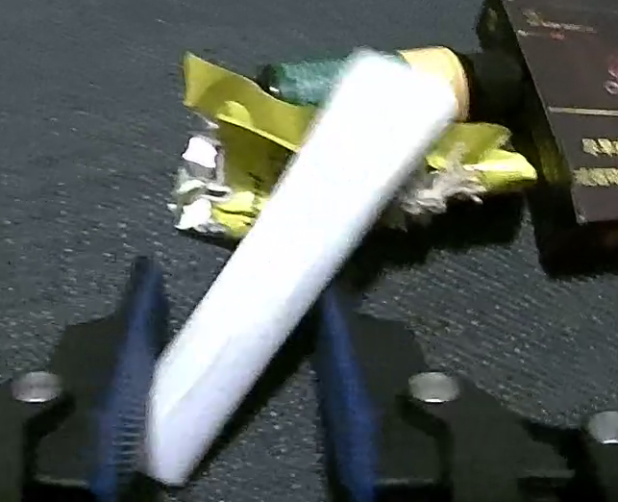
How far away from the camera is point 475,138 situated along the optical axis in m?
0.130

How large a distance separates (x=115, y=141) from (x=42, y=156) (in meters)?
0.020

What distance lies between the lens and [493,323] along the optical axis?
0.137 m

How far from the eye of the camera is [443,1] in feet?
0.603

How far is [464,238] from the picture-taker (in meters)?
0.146

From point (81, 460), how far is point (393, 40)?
14.8 centimetres

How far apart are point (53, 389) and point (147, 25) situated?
125 mm

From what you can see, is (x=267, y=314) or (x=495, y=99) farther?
(x=495, y=99)

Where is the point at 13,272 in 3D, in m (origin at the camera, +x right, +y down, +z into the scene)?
(-0.069, 0.007, 0.129)

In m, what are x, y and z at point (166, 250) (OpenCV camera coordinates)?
(-0.033, 0.000, 0.136)

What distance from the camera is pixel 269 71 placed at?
139 mm

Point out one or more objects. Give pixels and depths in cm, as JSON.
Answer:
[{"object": "white tube", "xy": [298, 250], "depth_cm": 11.1}]

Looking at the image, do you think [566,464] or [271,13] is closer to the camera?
[566,464]

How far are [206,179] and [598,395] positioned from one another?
10.9 centimetres

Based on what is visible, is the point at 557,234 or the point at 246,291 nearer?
the point at 246,291

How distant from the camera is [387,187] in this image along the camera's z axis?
0.114 metres

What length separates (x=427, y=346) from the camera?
133mm

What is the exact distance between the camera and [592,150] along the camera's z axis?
0.448ft
